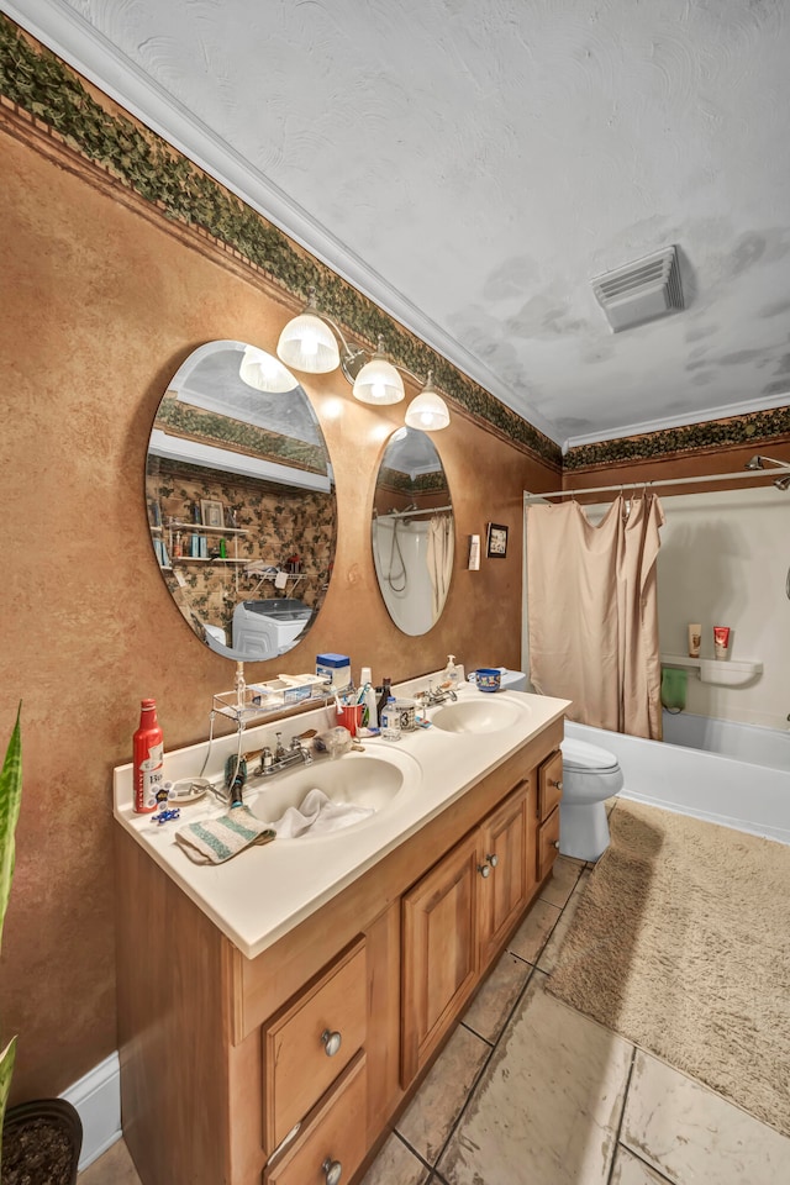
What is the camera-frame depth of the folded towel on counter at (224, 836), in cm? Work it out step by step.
Edges: (185, 854), (270, 826)
True span across the line of sight ≈ 17.4 cm
Span in pixels = √((270 - 185)² + (854 - 826)²) = 89 px
Focal length ≈ 430 px
Depth = focal length · true span / span in pixels = 430 · 17.4 / 89 = 84.1 cm
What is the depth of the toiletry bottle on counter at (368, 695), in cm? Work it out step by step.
Edges: (363, 667), (372, 730)
True span across the line of sight ≈ 21.7 cm
Span in pixels = √((372 - 363)² + (730 - 667)²) = 64 px
Depth = focal length · true span / span in pixels = 430 · 21.7 / 64 = 145.8 cm
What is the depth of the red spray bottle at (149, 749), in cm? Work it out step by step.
Edges: (148, 699), (147, 813)
True span across the line of sight ≈ 25.4 cm
Span in pixels = √((148 - 147)² + (813 - 699)²) = 114 px
Depth = focal length · true span / span in pixels = 430 · 25.4 / 114 = 95.8 cm
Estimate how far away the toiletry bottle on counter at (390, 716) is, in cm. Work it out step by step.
Edges: (390, 696), (390, 740)
True span across the line of sight ≈ 15.1 cm
Span in pixels = 740 - 696 = 44 px
Depth = focal length · true span / span in pixels = 430 · 15.1 / 44 = 147.6 cm
